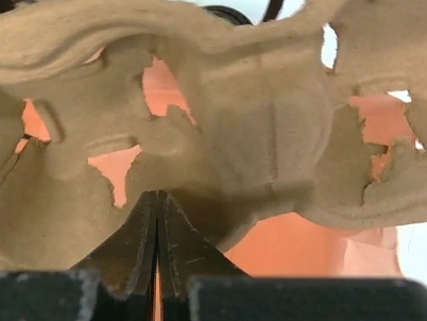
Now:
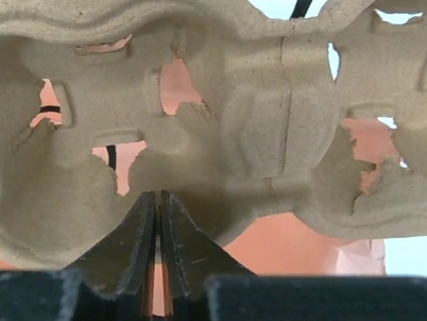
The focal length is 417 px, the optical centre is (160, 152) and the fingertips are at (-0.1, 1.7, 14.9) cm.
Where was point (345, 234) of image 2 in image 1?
[356, 225]
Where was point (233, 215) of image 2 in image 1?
[231, 220]
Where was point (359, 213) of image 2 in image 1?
[370, 203]
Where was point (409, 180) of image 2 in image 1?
[424, 163]
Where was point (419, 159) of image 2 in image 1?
out of view
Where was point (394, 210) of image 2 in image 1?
[409, 198]
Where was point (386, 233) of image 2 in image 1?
[401, 220]
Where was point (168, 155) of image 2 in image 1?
[165, 157]
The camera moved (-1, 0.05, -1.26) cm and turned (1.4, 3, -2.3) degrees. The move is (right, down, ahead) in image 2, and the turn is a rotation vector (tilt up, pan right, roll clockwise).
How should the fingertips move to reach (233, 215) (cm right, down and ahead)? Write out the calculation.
Same point in image 1: (231, 220)
Lens distortion: small
With the camera's turn undone = (231, 220) rotated by (-1.4, -3, 2.3) degrees = (206, 232)
Parallax in x = 206 - 233 = -27 px
Pixels from centre = 206 - 160 = 46 px
Depth = (focal length * move right - pixels from centre * move ahead) / parallax = (417 * (-1) - 46 * (-1.26)) / (-27) = (-417 - (-57.96)) / (-27) = -359.04 / (-27) = 13.3 cm
Right of the camera = (x - centre x) * depth / focal length = (233 - 160) * 13.3 / 417 = 2.3 cm
Down from the camera = (y - centre y) * depth / focal length = (215 - 152) * 13.3 / 417 = 2.0 cm
From the fingertips = (right, down, depth) - fingertips = (2.3, 2.0, 13.3) - (-0.1, 1.7, 14.9) = (2.4, 0.3, -1.6) cm
If I closed now, would that point be between the fingertips? maybe
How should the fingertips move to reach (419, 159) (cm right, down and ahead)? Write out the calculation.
Same point in image 1: out of view, so can't triangulate
Depth by eye ≈ 14.3 cm
Right of the camera = (x - centre x) * depth / focal length = (419 - 160) * 14.3 / 417 = 8.9 cm
Down from the camera = (y - centre y) * depth / focal length = (159 - 152) * 14.3 / 417 = 0.2 cm
From the fingertips = (right, down, depth) - fingertips = (8.9, 0.2, 14.3) - (-0.1, 1.7, 14.9) = (9.0, -1.5, -0.6) cm
If I closed now, would that point be between the fingertips? no
